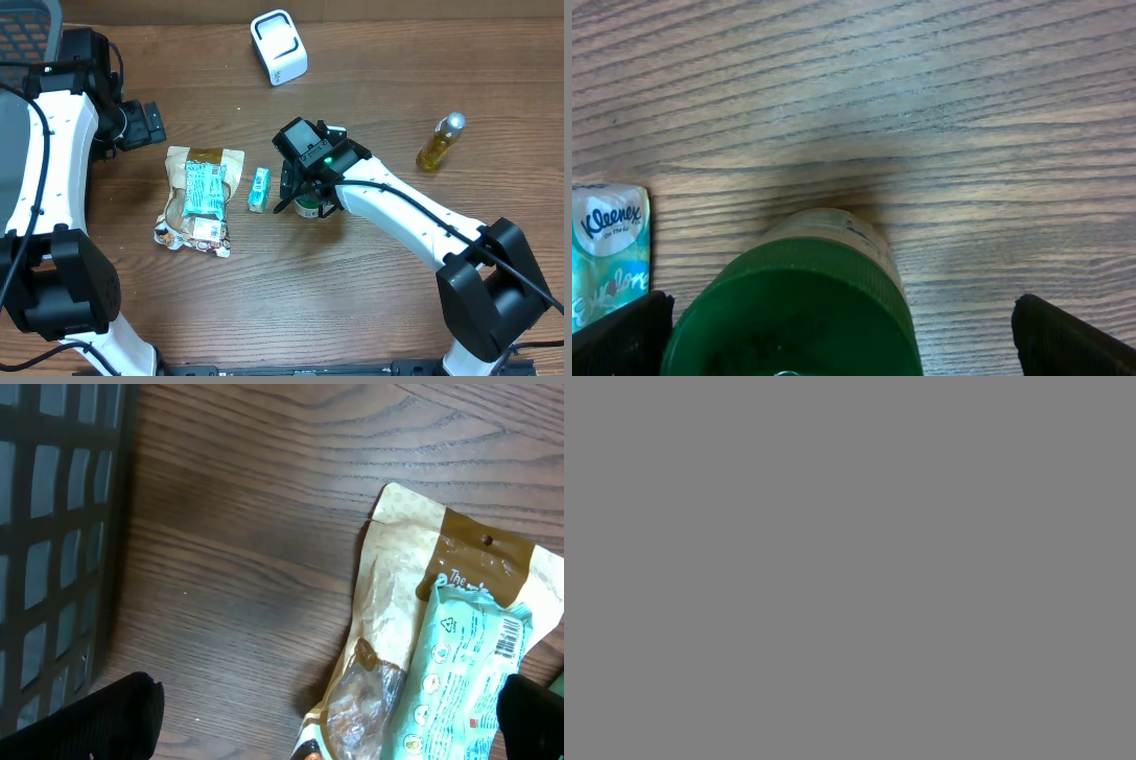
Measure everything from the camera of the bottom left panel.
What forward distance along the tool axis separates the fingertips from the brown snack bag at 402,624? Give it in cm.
approx. 10.6 cm
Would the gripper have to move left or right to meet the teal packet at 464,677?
right
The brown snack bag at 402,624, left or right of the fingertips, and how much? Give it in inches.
2.1 in to the right
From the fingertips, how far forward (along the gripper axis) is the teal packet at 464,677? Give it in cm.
approx. 8.6 cm
